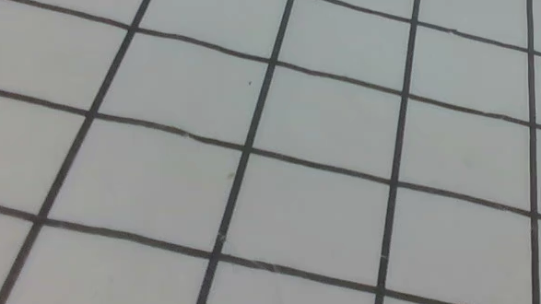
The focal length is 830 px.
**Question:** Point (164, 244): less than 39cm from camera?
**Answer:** Yes

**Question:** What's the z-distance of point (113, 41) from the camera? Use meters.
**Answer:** Around 0.282m.

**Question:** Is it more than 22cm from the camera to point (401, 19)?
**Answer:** Yes

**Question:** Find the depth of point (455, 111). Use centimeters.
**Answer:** Roughly 28.5cm from the viewpoint.

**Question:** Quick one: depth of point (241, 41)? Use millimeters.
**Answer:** 291mm or so.

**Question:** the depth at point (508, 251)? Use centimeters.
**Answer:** Its depth is about 25.1cm.

